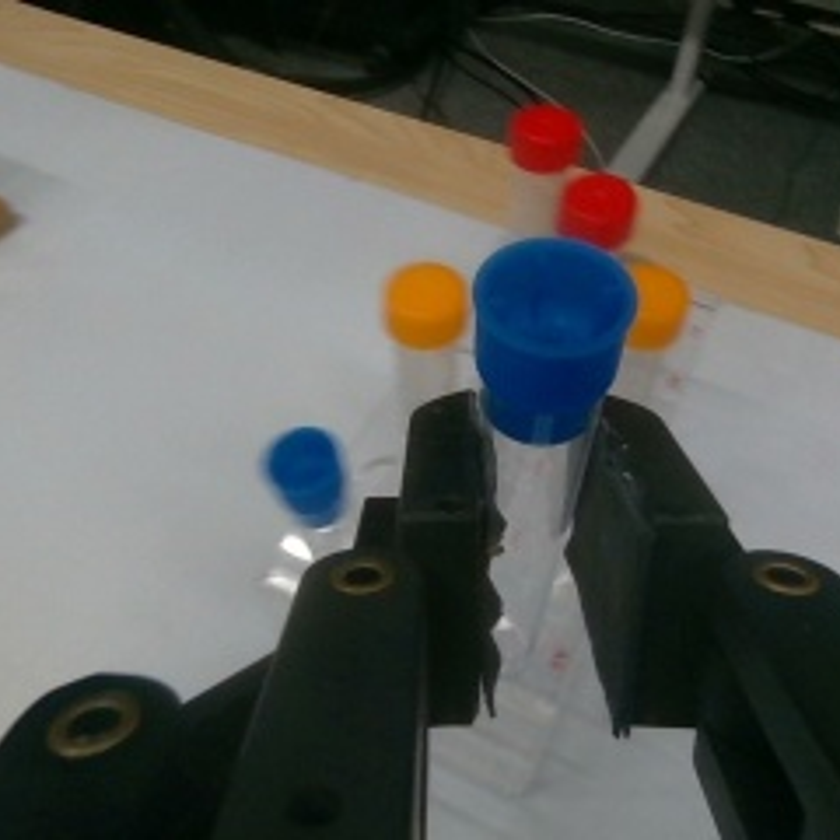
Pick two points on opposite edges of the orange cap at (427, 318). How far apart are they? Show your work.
Physical size ≈ 2.1 cm
Opposite edges: (427, 264), (427, 348)
Size in pixels = 348 - 264 = 84 px
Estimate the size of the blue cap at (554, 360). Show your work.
Physical size ≈ 2.1 cm
Opposite edges: (554, 239), (554, 442)
Size in pixels = 442 - 239 = 203 px
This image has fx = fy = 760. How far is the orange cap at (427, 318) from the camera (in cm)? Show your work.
Depth = focal length × physical size / size in pixels = 760 × 2.1 / 84 = 19.0 cm
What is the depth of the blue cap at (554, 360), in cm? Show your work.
Depth = focal length × physical size / size in pixels = 760 × 2.1 / 203 = 7.9 cm
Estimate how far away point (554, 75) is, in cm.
169.4
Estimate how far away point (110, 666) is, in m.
0.245
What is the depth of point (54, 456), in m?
0.295
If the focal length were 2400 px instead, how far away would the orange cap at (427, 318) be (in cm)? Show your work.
Depth = focal length × physical size / size in pixels = 2400 × 2.1 / 84 = 60.0 cm
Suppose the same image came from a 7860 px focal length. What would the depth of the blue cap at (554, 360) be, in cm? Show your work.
Depth = focal length × physical size / size in pixels = 7860 × 2.1 / 203 = 81.3 cm
